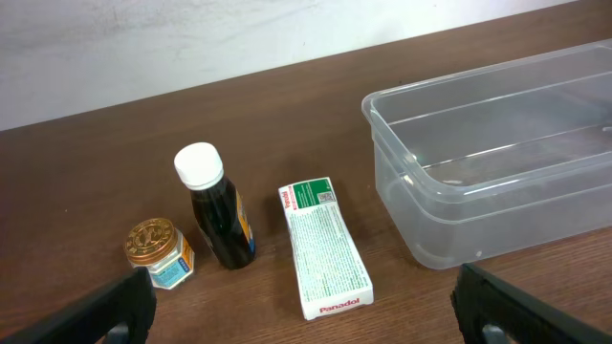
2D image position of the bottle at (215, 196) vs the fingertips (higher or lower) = higher
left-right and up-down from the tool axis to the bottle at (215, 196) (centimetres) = 6 to the left, 4 down
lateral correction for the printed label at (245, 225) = left
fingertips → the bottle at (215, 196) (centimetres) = 14
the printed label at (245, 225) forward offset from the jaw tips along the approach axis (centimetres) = 14
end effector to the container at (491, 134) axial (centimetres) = 24
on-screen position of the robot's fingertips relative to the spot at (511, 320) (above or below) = above
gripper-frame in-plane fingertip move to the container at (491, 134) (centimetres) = 20 to the right, 3 down
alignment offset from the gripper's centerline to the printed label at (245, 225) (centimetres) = 5 to the left, 8 down
